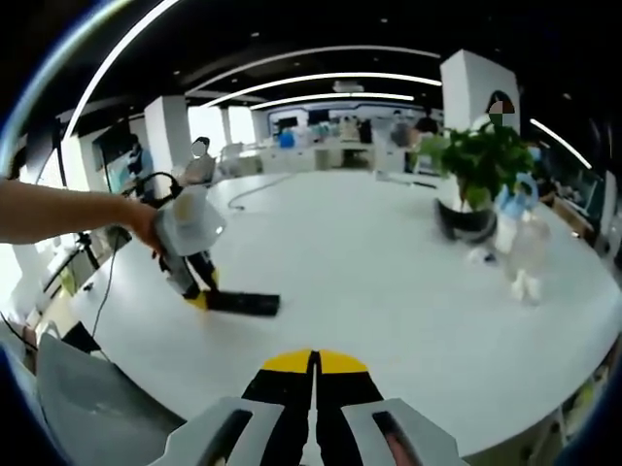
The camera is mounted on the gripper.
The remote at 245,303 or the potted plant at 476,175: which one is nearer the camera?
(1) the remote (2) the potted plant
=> 1
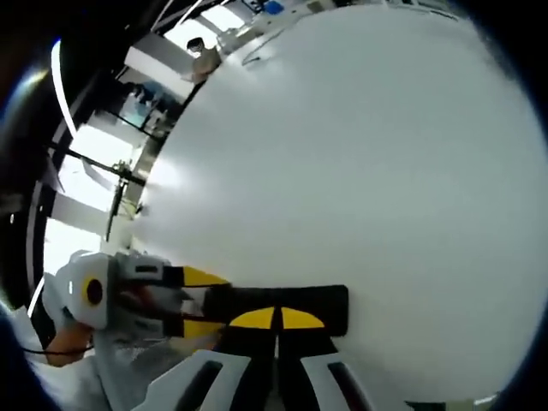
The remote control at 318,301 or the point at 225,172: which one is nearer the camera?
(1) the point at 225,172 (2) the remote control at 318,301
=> 2
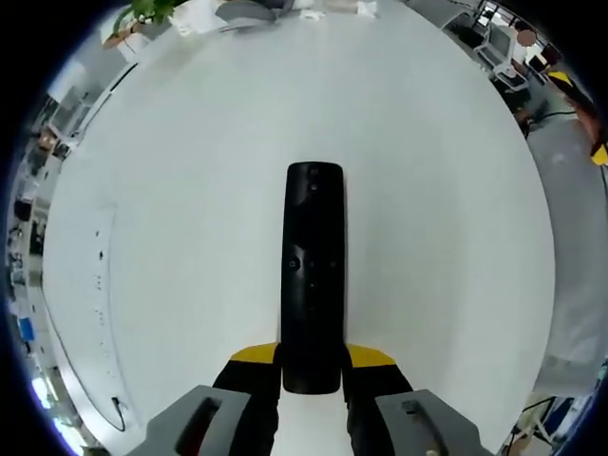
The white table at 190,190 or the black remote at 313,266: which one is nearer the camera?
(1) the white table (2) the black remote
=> 2
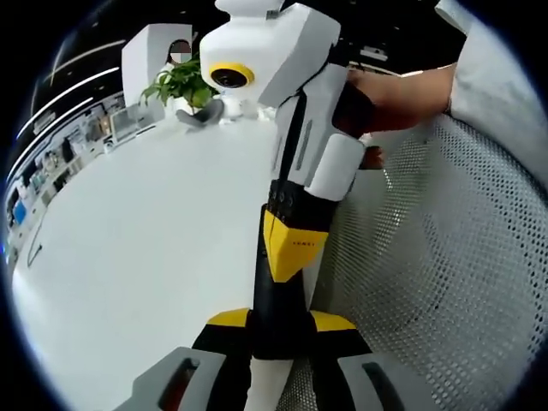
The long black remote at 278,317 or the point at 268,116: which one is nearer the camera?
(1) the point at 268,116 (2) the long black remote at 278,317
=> 2
